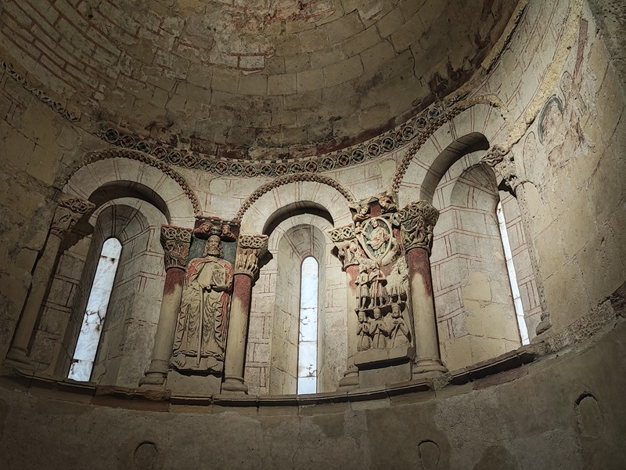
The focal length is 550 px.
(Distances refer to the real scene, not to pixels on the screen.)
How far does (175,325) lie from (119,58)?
15.1 feet

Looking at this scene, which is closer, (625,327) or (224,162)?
(625,327)

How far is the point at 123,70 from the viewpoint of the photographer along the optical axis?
9062 millimetres

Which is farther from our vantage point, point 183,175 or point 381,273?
point 183,175

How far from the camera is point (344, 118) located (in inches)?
369

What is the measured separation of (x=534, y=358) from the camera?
5.54 meters

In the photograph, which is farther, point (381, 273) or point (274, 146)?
point (274, 146)

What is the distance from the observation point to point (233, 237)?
8.46m

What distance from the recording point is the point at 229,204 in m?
8.88

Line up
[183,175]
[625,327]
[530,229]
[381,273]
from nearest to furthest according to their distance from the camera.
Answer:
[625,327]
[530,229]
[381,273]
[183,175]

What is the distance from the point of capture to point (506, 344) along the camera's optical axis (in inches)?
269

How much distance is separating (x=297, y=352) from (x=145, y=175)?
367 centimetres

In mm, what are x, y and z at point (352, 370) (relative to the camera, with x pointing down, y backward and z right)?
(1769, -7113, 515)

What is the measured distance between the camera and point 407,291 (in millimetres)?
7336

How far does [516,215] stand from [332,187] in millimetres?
2921

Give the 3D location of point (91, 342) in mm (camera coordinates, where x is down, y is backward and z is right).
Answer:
(1570, -7969, -3226)

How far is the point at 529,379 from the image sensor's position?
5418mm

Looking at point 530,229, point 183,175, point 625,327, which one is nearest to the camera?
point 625,327

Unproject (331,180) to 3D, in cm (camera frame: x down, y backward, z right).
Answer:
(-88, -883, 30)

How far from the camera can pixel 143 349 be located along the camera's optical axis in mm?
7656

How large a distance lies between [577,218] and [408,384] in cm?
260

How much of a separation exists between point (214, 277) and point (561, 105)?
16.5 feet

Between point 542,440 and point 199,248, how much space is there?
17.5ft
